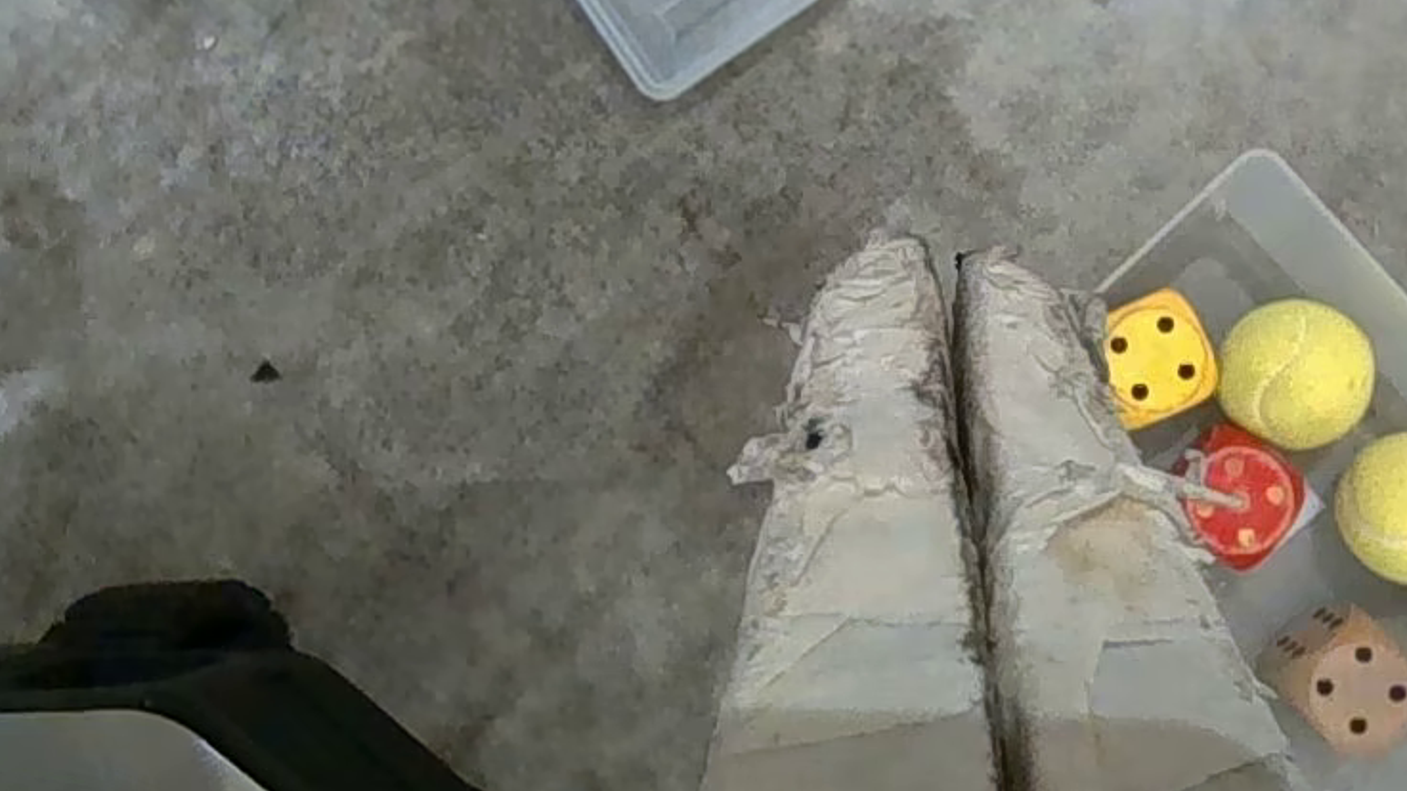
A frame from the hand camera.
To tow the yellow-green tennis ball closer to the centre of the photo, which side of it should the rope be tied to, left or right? left
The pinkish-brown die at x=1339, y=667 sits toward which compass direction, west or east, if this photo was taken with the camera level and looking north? east
